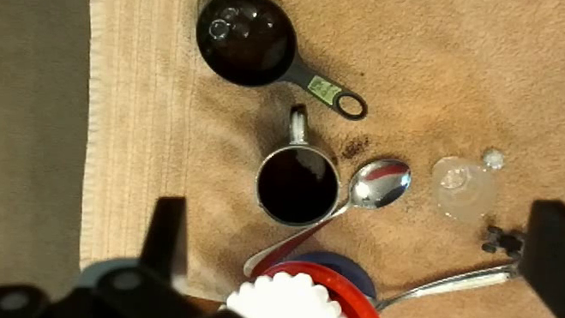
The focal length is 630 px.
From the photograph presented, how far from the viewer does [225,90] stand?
0.603 meters

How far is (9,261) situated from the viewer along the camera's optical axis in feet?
5.101

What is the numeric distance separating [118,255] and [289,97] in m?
0.248

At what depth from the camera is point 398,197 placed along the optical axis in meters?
0.602

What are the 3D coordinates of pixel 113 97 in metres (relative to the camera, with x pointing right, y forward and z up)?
(-0.169, 0.615, 0.062)

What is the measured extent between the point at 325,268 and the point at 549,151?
233 mm

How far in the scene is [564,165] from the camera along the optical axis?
59.7 cm

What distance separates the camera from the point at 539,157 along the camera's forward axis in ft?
1.961

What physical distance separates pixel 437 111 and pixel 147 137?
0.923 ft

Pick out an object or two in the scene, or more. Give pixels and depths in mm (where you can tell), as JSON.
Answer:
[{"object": "white paper filter", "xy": [290, 309], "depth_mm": 548}, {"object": "black measuring cup", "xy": [245, 39], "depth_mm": 583}, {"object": "small clear glass", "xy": [464, 189]}, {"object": "spoon", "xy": [380, 183], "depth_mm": 597}, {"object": "tan towel", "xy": [538, 15], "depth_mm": 569}, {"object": "dark mug", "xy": [297, 185], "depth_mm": 553}]

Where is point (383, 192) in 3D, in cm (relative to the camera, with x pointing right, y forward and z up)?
(9.4, 59.9, -3.1)

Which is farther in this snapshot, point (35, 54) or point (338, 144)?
point (35, 54)

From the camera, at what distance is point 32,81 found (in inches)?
56.38

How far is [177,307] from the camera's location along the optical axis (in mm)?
105

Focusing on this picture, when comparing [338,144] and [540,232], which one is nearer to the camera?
[540,232]

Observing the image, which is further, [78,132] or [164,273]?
[78,132]

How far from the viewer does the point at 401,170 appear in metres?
0.595

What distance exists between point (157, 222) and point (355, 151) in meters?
0.481
